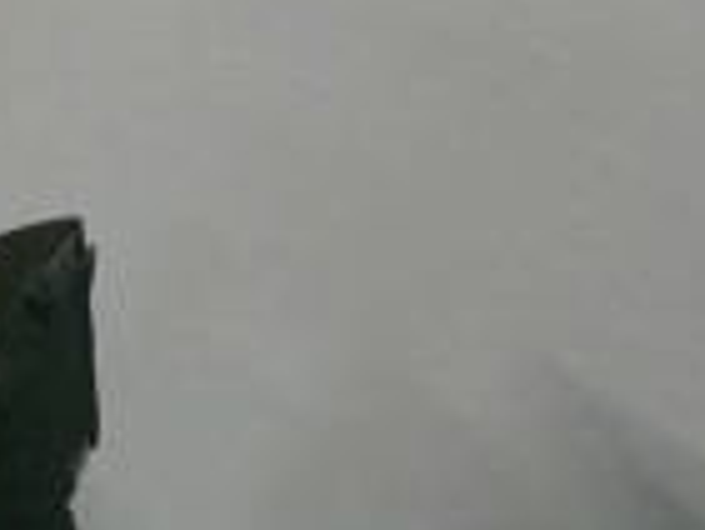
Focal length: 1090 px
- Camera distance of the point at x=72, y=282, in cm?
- 9.2 cm.
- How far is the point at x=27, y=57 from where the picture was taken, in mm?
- 165 mm.
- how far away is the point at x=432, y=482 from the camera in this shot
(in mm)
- 126 mm.
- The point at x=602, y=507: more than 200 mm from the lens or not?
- No.
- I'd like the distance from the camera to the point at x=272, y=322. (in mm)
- 138 mm.
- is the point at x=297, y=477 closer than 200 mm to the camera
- Yes.
